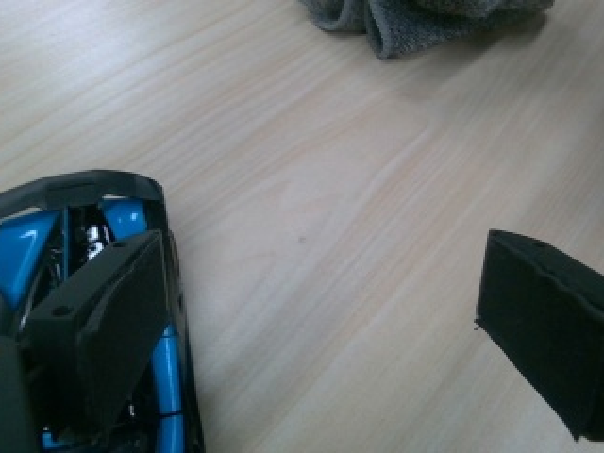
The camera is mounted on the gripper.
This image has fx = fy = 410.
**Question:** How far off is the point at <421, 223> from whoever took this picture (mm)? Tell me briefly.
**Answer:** From where the picture was taken, the point at <421, 223> is about 194 mm away.

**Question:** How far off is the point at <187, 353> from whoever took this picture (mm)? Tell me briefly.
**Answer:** From where the picture was taken, the point at <187, 353> is about 146 mm away.

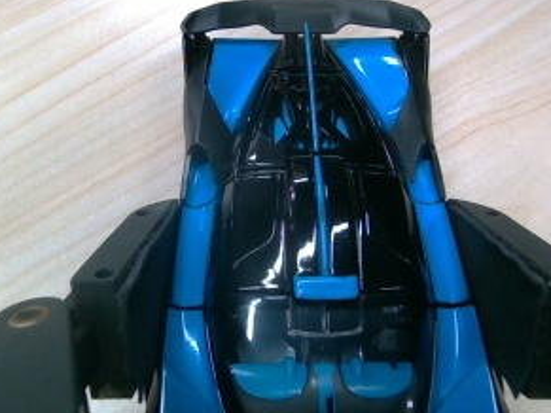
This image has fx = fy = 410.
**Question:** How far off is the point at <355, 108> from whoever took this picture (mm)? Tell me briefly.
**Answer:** From where the picture was taken, the point at <355, 108> is about 92 mm away.

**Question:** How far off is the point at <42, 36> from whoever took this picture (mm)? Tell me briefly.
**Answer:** From where the picture was taken, the point at <42, 36> is about 150 mm away.

